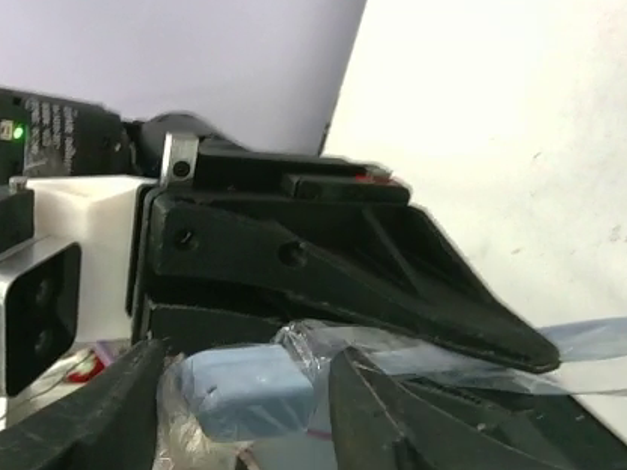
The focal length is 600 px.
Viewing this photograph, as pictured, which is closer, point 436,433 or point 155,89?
point 436,433

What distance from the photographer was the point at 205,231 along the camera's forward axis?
0.579 ft

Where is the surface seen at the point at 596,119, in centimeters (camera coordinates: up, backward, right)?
(8.4, -46.2, 20.6)

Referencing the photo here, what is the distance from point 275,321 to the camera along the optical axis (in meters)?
0.190

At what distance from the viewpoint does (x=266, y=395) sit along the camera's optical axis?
0.426ft

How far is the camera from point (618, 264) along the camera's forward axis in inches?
17.07

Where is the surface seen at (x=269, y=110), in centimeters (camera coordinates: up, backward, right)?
(16.9, -82.3, -6.2)

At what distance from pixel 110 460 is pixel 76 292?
0.360ft

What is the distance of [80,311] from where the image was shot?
0.191m

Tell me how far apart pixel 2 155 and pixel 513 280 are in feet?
1.365

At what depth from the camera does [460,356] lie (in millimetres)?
177

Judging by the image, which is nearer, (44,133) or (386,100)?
(44,133)

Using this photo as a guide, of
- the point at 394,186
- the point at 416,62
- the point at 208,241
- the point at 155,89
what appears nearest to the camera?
the point at 208,241

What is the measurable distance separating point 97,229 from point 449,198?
45.4 cm

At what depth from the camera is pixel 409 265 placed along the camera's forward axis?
8.29 inches

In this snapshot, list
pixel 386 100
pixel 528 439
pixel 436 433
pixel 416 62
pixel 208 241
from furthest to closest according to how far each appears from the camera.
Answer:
pixel 386 100, pixel 416 62, pixel 528 439, pixel 208 241, pixel 436 433

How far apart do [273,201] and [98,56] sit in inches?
23.43

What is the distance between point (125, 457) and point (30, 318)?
0.273ft

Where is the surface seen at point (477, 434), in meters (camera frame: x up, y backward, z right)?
(-0.029, -0.087, 0.024)

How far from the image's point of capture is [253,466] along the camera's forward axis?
0.918 m

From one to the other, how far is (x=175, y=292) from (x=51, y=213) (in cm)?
4.6

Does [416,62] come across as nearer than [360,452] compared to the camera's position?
No

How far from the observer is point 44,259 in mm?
166
